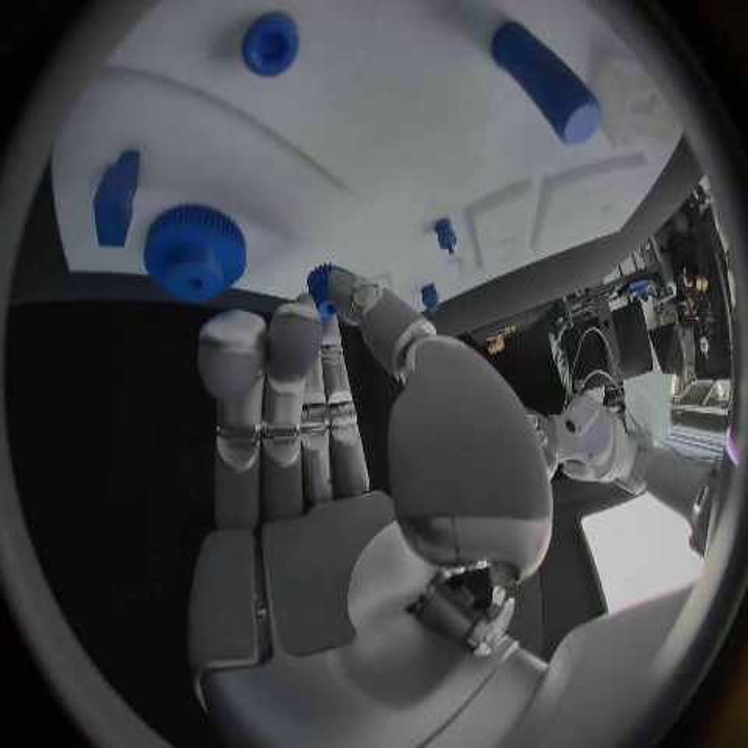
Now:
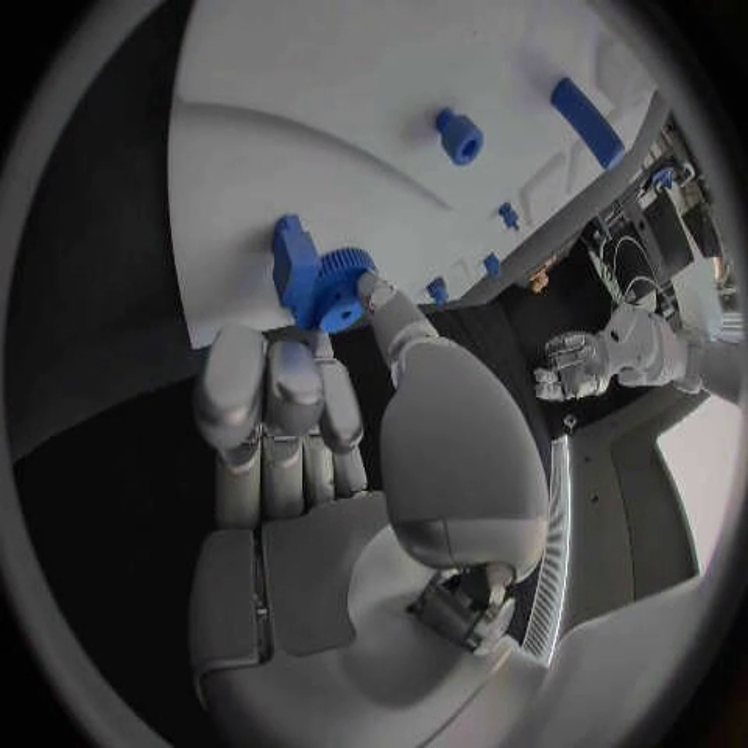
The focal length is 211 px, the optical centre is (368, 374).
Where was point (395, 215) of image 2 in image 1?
[265, 175]
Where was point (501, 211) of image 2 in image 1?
[436, 226]
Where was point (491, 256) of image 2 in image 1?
[431, 287]
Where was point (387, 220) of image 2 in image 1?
[256, 180]
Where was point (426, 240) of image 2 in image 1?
[325, 227]
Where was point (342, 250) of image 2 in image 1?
[203, 204]
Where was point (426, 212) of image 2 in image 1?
[314, 184]
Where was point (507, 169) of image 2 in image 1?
[441, 163]
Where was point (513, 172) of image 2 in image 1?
[452, 174]
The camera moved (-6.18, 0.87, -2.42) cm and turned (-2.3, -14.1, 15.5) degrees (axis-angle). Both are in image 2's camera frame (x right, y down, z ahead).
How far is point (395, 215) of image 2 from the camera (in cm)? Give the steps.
In image 1: (265, 175)
Lens distortion: too large to triangulate
Estimated depth ≈ 10.7 cm
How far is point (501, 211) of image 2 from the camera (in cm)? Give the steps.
In image 1: (436, 226)
Lens distortion: too large to triangulate
Estimated depth ≈ 14.4 cm
